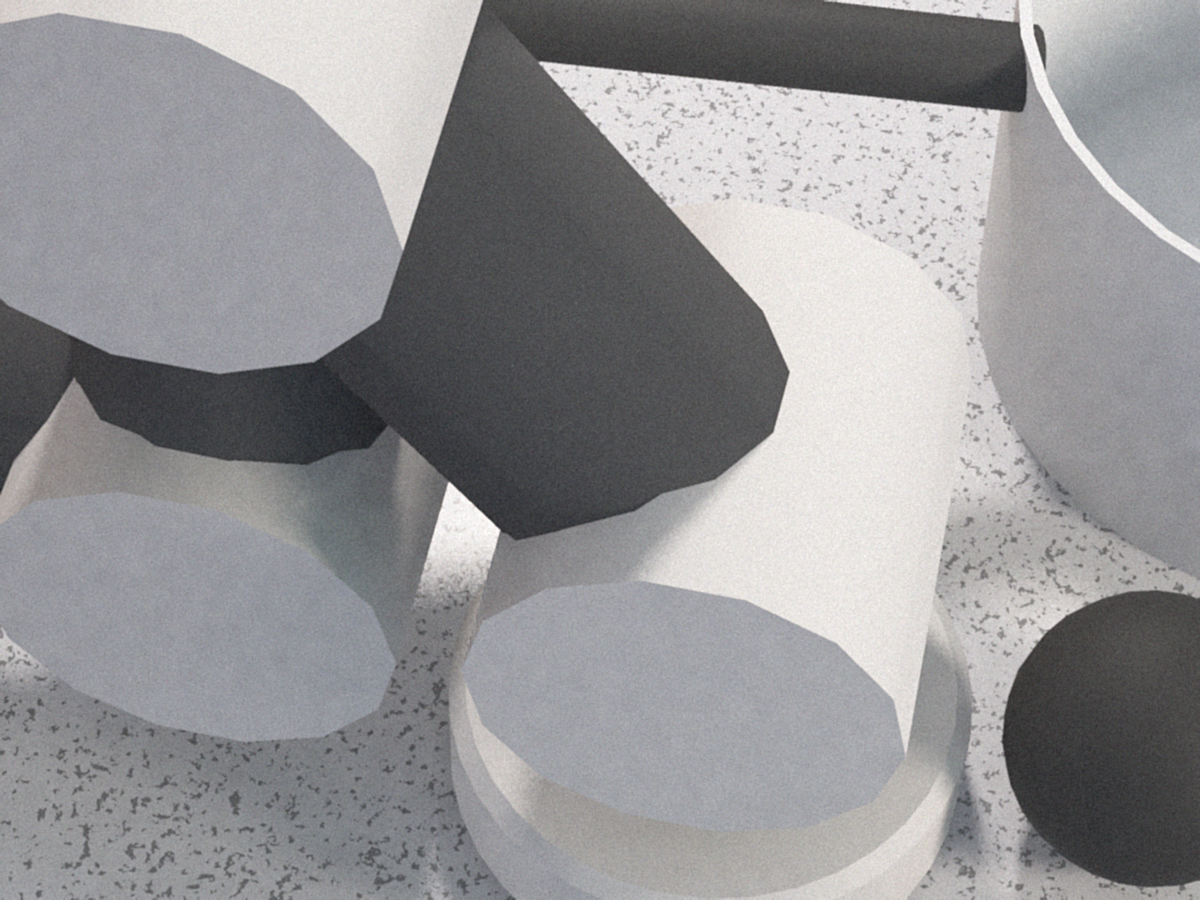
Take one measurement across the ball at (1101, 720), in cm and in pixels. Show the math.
Real span ≈ 6.4 cm
Endpoints: (1101, 599), (1101, 877)
Span in pixels = 877 - 599 = 278 px
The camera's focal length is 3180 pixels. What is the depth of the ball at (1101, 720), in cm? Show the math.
Distance from the camera = focal length · real span / span in pixels = 3180 · 6.4 / 278 = 73.2 cm
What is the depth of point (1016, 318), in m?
0.816
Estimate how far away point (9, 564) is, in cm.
69.2
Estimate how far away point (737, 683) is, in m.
0.654
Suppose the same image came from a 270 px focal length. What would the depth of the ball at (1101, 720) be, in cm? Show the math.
Distance from the camera = focal length · real span / span in pixels = 270 · 6.4 / 278 = 6.2 cm
